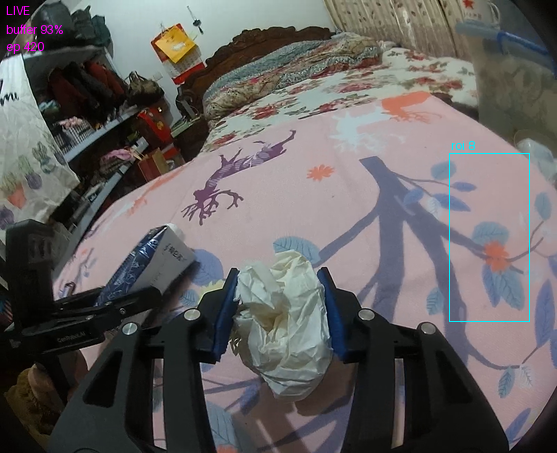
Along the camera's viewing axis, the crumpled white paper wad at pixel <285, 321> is 3 inches out.
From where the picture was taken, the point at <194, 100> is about 72 inches away.
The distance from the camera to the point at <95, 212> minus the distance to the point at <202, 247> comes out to 28 inches.
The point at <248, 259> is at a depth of 7 inches.
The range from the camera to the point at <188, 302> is 7 inches.
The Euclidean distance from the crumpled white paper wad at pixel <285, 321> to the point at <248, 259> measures 4 inches.
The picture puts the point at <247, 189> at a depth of 11 inches.
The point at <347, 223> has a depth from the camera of 7 inches.
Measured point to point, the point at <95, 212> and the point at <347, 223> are 54 inches apart.
